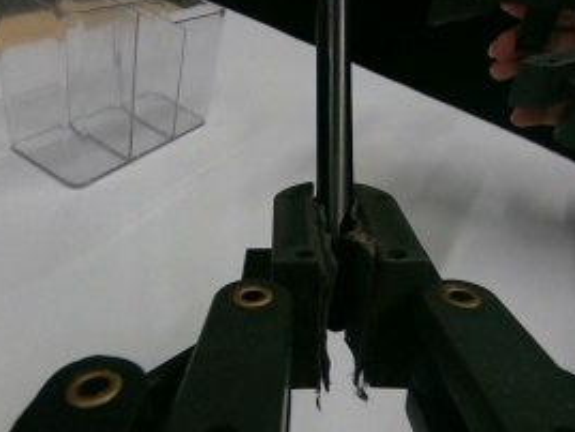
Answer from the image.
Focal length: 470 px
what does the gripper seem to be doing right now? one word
Grasping
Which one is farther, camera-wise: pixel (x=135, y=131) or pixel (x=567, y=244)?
pixel (x=567, y=244)
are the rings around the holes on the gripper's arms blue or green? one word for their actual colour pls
Brass
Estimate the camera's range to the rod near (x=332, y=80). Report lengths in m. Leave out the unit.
0.100
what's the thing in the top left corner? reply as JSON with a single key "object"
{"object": "clear plastic container with dividers"}
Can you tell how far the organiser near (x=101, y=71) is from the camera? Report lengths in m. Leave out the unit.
0.238
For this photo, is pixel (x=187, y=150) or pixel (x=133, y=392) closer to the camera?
pixel (x=133, y=392)
